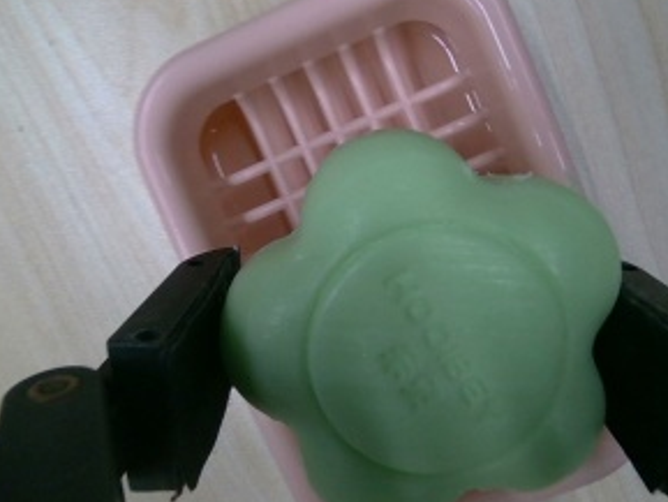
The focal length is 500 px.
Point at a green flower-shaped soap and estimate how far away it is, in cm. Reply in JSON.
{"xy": [417, 315], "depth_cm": 6.9}
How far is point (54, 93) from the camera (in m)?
0.141
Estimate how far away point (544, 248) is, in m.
0.071
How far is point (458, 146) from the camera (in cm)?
11.9
